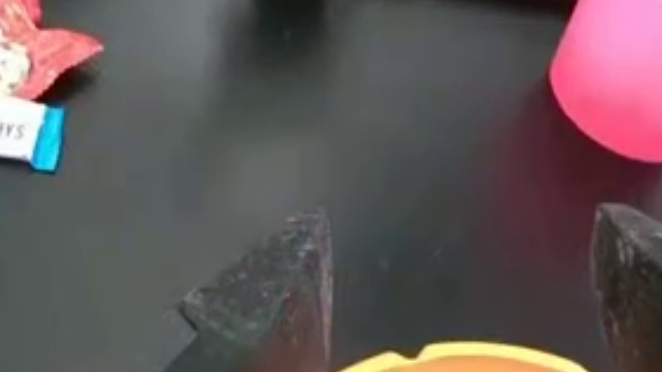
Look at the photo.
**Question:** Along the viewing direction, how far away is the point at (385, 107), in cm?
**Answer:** It's roughly 46 cm from the lens.

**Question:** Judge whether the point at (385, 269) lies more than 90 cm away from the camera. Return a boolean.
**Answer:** false

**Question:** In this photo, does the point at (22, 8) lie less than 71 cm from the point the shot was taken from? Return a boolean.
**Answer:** true

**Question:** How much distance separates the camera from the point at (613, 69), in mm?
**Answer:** 442 mm, roughly.

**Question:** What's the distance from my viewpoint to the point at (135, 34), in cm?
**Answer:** Looks like 44 cm.

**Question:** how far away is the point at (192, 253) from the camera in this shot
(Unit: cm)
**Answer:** I'd estimate 37 cm.

